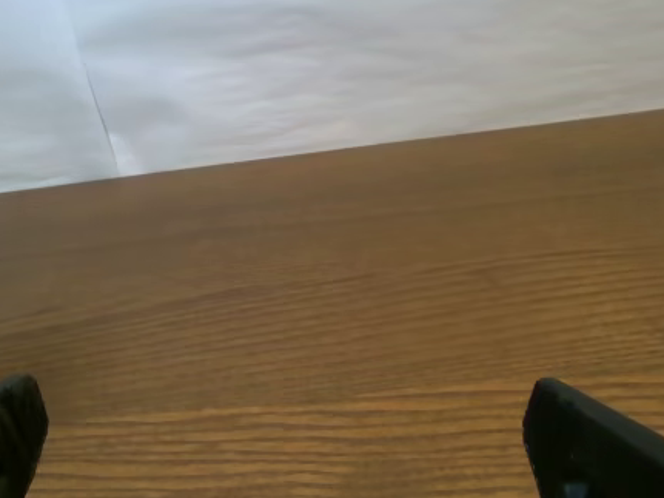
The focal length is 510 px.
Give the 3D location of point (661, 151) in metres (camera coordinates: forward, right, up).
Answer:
(0.553, 0.338, 0.100)

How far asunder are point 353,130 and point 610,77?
0.301m

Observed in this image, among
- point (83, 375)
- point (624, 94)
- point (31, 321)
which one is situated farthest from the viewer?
point (624, 94)

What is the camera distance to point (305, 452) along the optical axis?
0.928 ft

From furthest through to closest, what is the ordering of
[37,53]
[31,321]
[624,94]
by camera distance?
[624,94], [37,53], [31,321]

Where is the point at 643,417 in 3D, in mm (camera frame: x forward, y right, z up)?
(290, 167, -91)

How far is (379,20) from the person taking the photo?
55.4 cm

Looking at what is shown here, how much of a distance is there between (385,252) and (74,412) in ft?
0.884

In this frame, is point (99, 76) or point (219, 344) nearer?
point (219, 344)

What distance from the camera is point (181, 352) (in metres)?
0.354

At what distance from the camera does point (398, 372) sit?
32.7cm

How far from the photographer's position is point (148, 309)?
0.399 meters

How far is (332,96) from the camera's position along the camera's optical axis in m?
0.595

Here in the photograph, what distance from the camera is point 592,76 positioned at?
0.613 meters

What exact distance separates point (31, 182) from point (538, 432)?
0.689 m

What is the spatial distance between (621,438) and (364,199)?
44.9 centimetres

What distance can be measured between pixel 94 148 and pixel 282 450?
0.481 meters

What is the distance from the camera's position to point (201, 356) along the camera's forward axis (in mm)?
350

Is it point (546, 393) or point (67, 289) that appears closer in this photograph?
point (546, 393)

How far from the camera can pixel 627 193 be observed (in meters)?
0.488

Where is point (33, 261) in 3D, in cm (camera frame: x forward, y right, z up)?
(47.4, -29.8, -1.2)

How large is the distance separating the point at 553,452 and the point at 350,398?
22.9 cm
